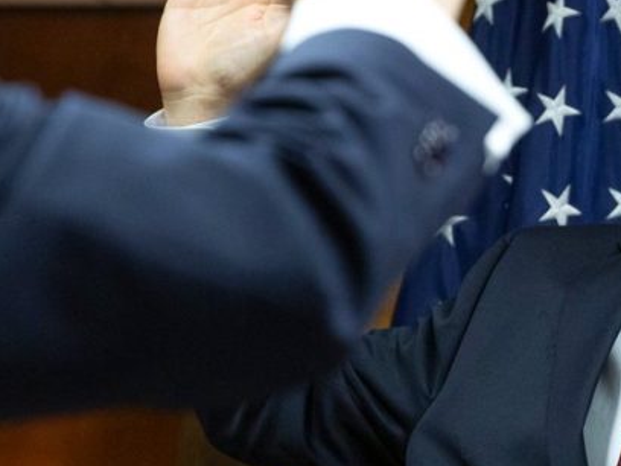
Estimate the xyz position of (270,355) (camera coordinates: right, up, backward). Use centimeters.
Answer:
(-2, -5, -76)

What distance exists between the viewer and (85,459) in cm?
643

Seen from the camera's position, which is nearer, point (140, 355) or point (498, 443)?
point (140, 355)

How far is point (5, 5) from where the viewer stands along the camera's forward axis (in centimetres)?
684

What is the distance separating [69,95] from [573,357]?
124 cm

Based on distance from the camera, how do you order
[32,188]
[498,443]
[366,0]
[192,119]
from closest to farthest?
[32,188], [366,0], [192,119], [498,443]

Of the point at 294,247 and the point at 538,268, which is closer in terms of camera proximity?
the point at 294,247

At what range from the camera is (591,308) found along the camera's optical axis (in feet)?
6.75

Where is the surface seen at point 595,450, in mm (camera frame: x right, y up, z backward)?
(303, -231, -1952)

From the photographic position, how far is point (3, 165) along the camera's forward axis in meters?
0.72

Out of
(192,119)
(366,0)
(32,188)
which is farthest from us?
(192,119)

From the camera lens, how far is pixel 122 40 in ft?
21.7

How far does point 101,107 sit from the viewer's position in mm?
781

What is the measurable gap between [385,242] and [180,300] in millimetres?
95

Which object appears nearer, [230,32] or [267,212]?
[267,212]

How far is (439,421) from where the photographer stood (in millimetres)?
2009

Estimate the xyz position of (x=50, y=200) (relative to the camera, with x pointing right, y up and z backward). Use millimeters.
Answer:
(-98, 13, -715)

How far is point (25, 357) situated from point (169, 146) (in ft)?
0.33

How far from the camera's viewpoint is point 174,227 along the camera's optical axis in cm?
72

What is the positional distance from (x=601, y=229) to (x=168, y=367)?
1.56 meters

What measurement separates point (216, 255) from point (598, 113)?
189cm

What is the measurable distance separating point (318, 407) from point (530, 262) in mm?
312

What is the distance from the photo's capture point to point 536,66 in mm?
2633
